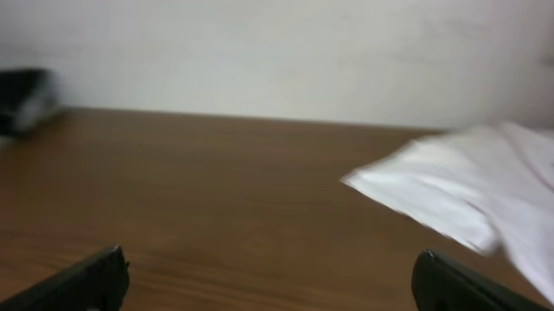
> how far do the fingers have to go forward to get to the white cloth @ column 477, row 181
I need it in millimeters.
282
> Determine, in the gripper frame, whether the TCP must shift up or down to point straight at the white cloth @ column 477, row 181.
down
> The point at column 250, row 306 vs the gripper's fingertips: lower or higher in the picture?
lower
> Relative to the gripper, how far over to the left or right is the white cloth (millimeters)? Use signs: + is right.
274
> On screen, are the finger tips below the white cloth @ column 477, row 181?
yes
